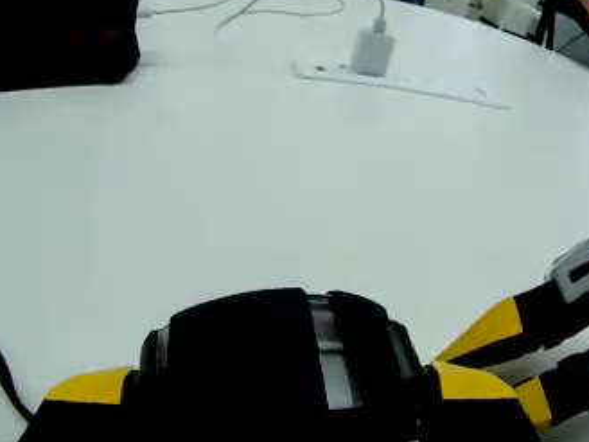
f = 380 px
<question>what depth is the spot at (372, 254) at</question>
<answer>23.4 centimetres</answer>
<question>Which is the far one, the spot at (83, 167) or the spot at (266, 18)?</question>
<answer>The spot at (266, 18)</answer>
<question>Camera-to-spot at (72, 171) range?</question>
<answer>25.0 centimetres</answer>
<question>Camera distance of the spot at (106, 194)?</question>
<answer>23.9 centimetres</answer>
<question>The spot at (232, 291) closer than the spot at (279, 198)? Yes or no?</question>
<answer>Yes</answer>
